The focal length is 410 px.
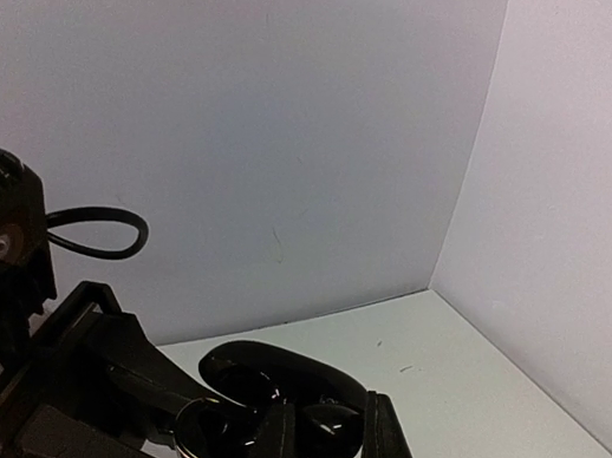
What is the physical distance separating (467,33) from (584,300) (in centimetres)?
44.4

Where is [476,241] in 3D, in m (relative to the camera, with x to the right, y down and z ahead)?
(0.305, 0.024, 0.685)

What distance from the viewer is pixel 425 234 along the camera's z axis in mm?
718

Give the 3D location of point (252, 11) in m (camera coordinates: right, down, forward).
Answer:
(-0.061, -0.239, 0.400)

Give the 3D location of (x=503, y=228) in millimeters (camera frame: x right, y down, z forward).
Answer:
(332, 1, 628)

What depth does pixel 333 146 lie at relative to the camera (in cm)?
53.9

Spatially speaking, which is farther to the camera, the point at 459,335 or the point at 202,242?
the point at 459,335

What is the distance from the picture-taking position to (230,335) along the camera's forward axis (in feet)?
1.973

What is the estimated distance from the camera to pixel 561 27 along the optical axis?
469mm

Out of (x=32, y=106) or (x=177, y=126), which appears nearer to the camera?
(x=32, y=106)

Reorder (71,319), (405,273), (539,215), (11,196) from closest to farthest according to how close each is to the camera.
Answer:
(11,196), (71,319), (539,215), (405,273)

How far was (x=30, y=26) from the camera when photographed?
0.303 metres

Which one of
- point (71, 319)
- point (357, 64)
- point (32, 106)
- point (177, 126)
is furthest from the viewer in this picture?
point (357, 64)

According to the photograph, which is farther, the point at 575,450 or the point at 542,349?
the point at 542,349

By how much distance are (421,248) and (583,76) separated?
0.416 meters

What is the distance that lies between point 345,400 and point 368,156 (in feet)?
1.642

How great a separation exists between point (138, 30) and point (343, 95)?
10.47 inches

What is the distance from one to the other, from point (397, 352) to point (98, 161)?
1.648 feet

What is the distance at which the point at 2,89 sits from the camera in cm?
31.8

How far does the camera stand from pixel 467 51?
558 millimetres

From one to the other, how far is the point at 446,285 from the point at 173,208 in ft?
1.778

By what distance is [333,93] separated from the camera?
0.499 meters

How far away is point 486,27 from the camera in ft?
1.809
